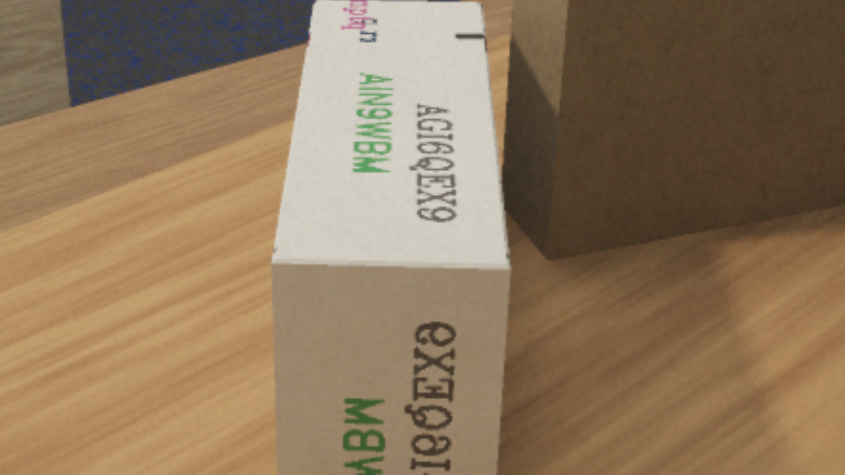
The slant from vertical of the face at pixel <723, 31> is 0 deg.
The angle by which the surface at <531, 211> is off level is 90 deg.
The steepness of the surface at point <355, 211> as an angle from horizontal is 0 deg.
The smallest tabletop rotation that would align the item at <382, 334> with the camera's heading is 1 deg.
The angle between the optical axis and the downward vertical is 58 deg.
